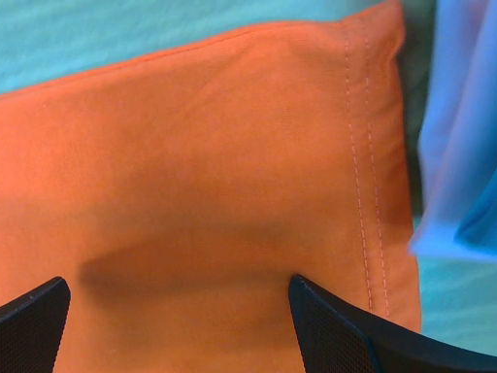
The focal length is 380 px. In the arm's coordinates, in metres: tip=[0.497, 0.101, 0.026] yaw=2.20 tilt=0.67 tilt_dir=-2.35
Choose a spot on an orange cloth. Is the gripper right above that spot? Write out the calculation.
Orange cloth: pixel (175, 180)
Going straight down, the gripper lands at: (179, 279)
Offset right in the picture: about -0.001 m
Offset up in the picture: about 0.040 m
Picture right, in the arm's axes = (cos(yaw), sin(yaw)) = (cos(2.20), sin(2.20)) = (-0.589, 0.808)
Picture up, in the arm's axes = (-sin(yaw), cos(yaw)) = (-0.808, -0.589)
Move = offset right * picture right + offset up * picture up = -0.001 * (-0.589, 0.808) + 0.040 * (-0.808, -0.589) = (-0.032, -0.024) m
Target = tip + move = (0.497, 0.101) + (-0.032, -0.024) = (0.465, 0.077) m
Distance to move = sqrt((-0.032)^2 + (-0.024)^2) = 0.040 m
Lined up (within 0.02 m)? 0.040 >= 0.02, so no
